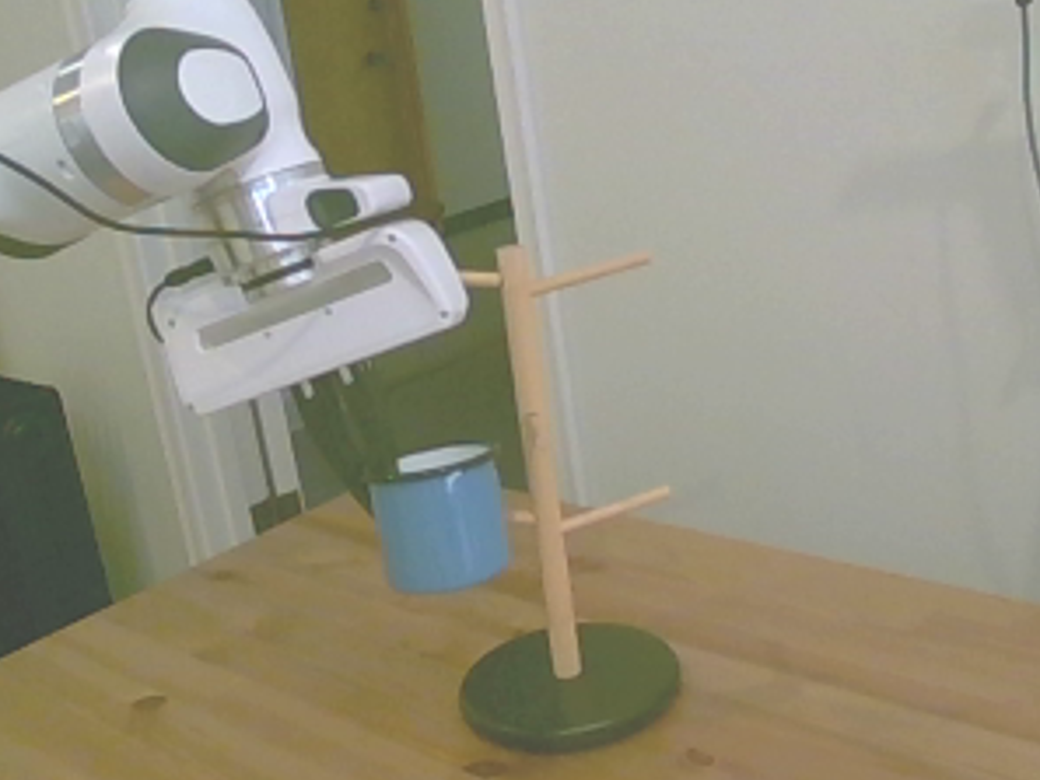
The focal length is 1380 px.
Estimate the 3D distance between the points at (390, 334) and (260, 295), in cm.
8.8
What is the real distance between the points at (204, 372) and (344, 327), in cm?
10.3
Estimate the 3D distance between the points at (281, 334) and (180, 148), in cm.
15.9
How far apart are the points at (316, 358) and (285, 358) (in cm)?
2.1
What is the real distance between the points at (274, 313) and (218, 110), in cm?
15.2
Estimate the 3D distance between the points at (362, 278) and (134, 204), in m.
0.142
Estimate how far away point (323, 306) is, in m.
0.859
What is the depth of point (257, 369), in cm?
87.7
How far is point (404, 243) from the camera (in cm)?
83.3
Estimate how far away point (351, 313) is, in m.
0.856
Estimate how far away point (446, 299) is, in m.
0.840
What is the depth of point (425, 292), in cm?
84.2
